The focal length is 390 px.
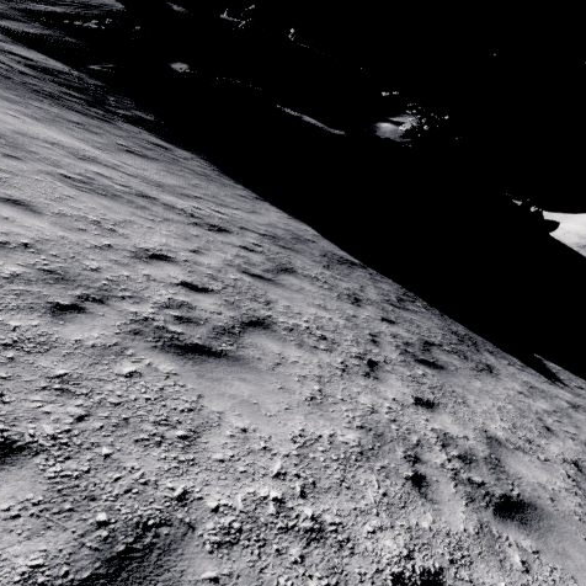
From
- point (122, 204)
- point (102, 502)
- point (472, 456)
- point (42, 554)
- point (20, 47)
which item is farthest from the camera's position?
point (20, 47)

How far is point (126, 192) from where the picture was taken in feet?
31.5

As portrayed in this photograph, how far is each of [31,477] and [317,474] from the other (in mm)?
2235

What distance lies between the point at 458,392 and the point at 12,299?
7456 millimetres

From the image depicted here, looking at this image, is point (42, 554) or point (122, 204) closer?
point (42, 554)

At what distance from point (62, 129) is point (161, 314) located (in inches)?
425

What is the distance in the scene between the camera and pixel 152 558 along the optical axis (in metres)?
2.16

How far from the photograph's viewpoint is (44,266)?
4.57m

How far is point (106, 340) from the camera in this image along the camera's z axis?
3.84 metres

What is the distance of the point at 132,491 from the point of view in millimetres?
2482

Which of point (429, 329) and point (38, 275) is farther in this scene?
point (429, 329)

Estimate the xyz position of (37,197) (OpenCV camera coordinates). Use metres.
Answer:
(-4.26, -1.58, 6.49)

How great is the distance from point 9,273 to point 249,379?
279 cm

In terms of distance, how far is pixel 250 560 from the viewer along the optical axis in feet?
8.00

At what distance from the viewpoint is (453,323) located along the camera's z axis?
14027 millimetres

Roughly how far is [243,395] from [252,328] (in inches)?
72.1

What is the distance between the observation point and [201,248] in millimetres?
8400

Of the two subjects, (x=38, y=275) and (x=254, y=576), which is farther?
(x=38, y=275)

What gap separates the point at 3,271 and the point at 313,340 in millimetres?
4339

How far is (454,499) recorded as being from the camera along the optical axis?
4.22 m

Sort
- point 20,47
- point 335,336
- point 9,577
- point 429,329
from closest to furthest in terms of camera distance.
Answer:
point 9,577 → point 335,336 → point 429,329 → point 20,47

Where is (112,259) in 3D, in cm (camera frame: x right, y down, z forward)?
(-263, -48, 568)

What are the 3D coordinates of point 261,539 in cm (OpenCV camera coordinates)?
(-22, 168, 262)
